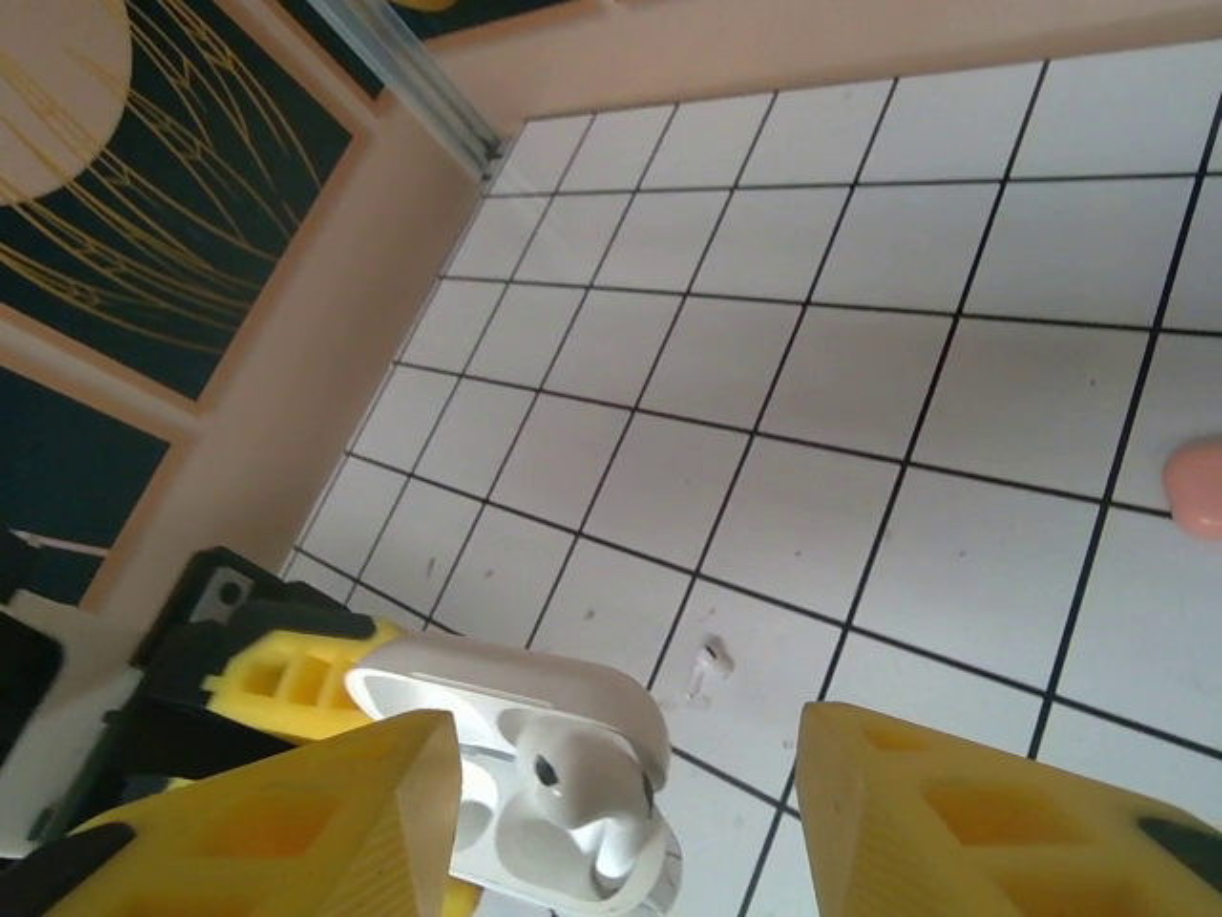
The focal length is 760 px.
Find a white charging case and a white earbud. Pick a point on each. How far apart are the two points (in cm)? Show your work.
White charging case: at (510, 851), depth ~ 12.2 cm
White earbud: at (583, 778), depth ~ 11.3 cm
Gap across the image ~ 2.0 cm
Depth gap = 12.2 - 11.3 = 0.9 cm
Distance = sqrt(gap across the image**2 + depth gap**2) = sqrt(2.0**2 + 0.9**2) = 2.2 cm
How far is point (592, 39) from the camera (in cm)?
65.9
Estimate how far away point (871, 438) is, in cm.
44.9
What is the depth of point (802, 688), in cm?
41.0
